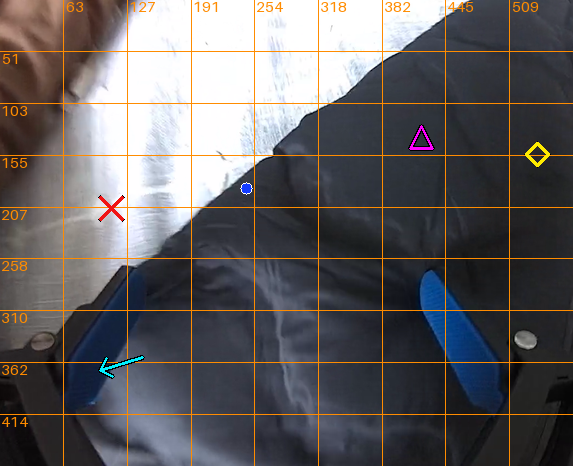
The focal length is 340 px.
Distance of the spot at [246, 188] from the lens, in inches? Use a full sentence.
From the lens, the spot at [246, 188] is about 4.9 inches away.

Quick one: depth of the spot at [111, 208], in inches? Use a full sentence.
The spot at [111, 208] is at a depth of 5.6 inches.

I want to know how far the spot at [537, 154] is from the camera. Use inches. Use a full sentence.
As far as I can tell, the spot at [537, 154] is 4.3 inches from the camera.

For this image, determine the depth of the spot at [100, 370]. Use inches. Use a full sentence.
Along the camera's viewing axis, the spot at [100, 370] is 3.0 inches out.

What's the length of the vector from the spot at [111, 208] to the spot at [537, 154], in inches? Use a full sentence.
As the crow flies, the spot at [111, 208] to the spot at [537, 154] is 7.5 inches.

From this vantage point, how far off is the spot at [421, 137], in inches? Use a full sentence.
Seen from the camera, the spot at [421, 137] lies at a depth of 4.6 inches.

